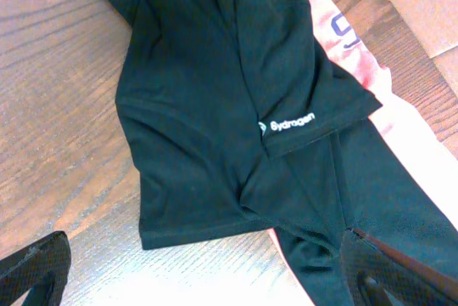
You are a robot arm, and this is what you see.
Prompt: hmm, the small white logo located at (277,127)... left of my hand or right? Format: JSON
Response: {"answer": "right"}

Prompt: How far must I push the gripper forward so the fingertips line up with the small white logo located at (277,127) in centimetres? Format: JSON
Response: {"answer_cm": 21.5}

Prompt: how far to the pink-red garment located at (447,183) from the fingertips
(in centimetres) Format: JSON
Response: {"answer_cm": 38.3}

